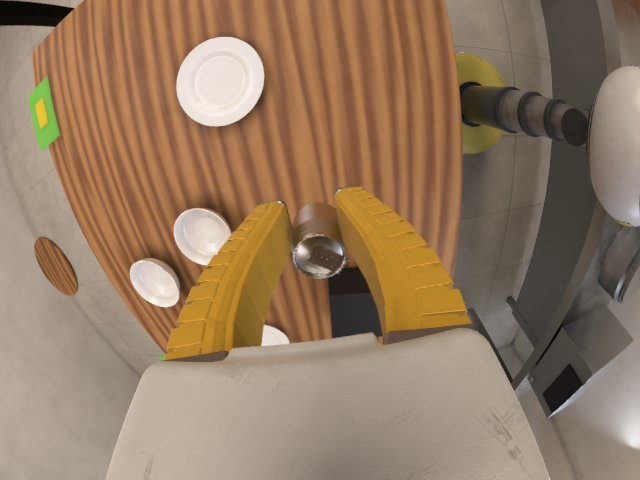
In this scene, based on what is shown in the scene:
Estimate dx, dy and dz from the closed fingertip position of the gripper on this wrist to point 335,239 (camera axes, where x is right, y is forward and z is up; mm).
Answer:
(14, -12, -15)

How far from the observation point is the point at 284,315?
0.709 meters

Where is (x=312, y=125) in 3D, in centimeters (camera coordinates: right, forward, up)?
(-1.4, 45.9, 21.7)

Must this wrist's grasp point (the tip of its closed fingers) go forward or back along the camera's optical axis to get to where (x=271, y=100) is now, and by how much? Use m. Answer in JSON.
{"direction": "forward", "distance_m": 0.264}

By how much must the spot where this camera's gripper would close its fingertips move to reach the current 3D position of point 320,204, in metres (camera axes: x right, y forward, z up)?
(0.005, 0.019, 0.010)

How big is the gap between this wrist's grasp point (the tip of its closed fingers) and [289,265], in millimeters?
465

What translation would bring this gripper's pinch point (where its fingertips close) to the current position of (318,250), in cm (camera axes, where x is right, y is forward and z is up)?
(0.4, -0.6, -2.2)

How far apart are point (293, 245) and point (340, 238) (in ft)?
0.099

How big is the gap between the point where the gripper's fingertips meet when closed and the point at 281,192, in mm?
376

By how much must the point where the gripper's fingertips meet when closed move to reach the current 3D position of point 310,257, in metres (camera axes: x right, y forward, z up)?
(-0.001, -0.004, -0.027)

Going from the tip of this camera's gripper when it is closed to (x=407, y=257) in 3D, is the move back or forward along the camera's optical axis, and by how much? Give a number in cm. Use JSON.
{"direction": "back", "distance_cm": 8.1}

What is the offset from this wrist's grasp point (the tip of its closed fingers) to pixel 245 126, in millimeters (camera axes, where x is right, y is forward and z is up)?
(-139, 287, 204)

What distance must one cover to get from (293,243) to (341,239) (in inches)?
1.21

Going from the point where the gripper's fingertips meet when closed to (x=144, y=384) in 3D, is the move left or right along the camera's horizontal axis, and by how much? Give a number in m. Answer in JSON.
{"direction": "left", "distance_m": 0.037}

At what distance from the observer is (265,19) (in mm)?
347

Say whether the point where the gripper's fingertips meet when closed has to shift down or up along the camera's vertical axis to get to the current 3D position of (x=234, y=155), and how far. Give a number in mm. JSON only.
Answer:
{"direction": "up", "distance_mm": 154}

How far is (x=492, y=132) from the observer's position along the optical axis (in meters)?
0.899

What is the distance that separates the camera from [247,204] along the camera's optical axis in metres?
0.538

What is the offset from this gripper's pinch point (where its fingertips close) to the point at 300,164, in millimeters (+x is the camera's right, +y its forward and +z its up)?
(-34, 331, 134)

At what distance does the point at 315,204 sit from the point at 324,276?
2.07 inches
